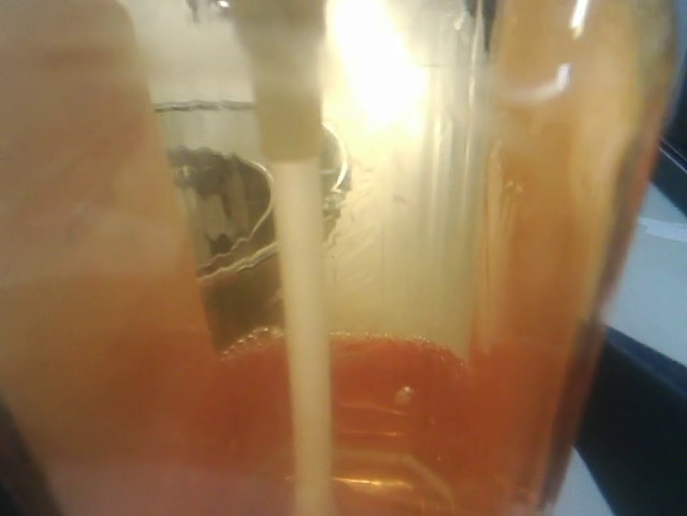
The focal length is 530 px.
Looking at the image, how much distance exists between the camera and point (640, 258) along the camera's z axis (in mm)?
321

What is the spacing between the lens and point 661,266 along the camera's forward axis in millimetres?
314

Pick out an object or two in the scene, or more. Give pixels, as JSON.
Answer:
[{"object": "bottle", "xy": [408, 407]}]

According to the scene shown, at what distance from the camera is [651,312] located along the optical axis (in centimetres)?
28.3
